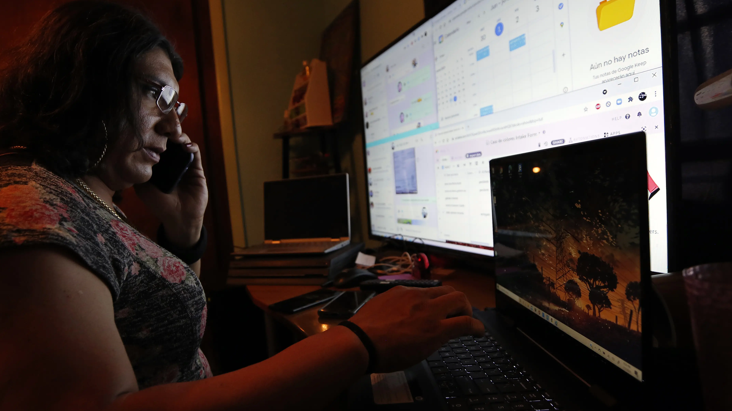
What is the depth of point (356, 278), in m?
1.208
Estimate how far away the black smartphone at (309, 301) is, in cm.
103.8
